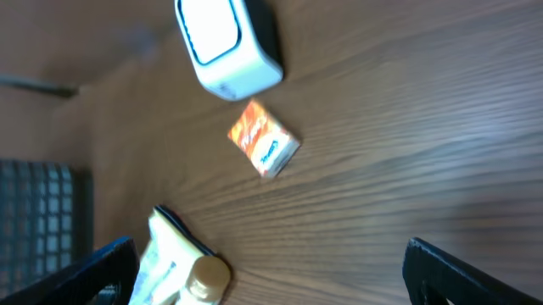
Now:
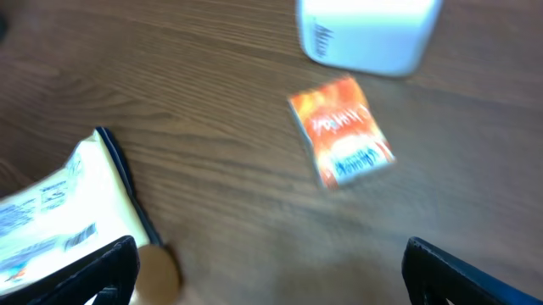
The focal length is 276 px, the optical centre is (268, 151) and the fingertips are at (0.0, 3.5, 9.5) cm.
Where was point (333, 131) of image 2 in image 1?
[250, 142]
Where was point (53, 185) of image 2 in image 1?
[150, 251]
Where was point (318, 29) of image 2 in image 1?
[218, 86]
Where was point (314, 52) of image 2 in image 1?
[230, 97]
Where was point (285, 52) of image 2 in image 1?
[221, 104]
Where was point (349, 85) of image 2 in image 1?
[250, 108]
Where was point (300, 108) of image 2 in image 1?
[233, 138]
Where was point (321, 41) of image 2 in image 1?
[226, 90]
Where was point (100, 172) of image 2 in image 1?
[165, 231]
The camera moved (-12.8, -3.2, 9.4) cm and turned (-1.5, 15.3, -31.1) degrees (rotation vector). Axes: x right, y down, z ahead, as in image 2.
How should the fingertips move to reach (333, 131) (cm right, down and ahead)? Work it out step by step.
Match in image 1: (250, 142)
Lens distortion: small
Corrected for the turn = (250, 142) rotated by (1.5, -15.3, 31.1) degrees = (186, 106)
Disparity in x = 186 − 333 = -147 px
Pixels from centre = 186 − 268 = -82 px
Depth = (focal length × move right − pixels from centre × move ahead) / disparity = (276 × (-12.8) − (-82) × 9.4) / (-147) = (-3532.8 − (-770.8)) / (-147) = -2762 / (-147) = 18.8 cm
Right of the camera = (x − centre x) × depth / focal length = (333 − 268) × 18.8 / 276 = 4.4 cm
Down from the camera = (y − centre y) × depth / focal length = (131 − 151) × 18.8 / 276 = -1.4 cm
From the fingertips = (right, down, depth) − fingertips = (4.4, -1.4, 18.8) − (0.0, 3.5, 9.5) = (4.4, -4.9, 9.3) cm
Would closing now pinch that exact spot? no
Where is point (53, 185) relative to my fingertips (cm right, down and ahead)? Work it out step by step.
Match in image 1: (150, 251)
Lens distortion: small
Corrected for the turn = (150, 251) rotated by (1.5, -15.3, 31.1) degrees = (11, 151)
Disparity in x = 11 − 53 = -42 px
Pixels from centre = 11 − 268 = -257 px
Depth = (focal length × move right − pixels from centre × move ahead) / disparity = (276 × (-12.8) − (-257) × 9.4) / (-42) = (-3532.8 − (-2415.8)) / (-42) = -1117 / (-42) = 26.6 cm
Right of the camera ≈ -21.0 cm
Down from the camera ≈ 3.4 cm
From the fingertips = (right, down, depth) − fingertips = (-21.0, 3.4, 26.6) − (0.0, 3.5, 9.5) = (-21.0, -0.1, 17.1) cm
Would closing now pinch that exact spot? no
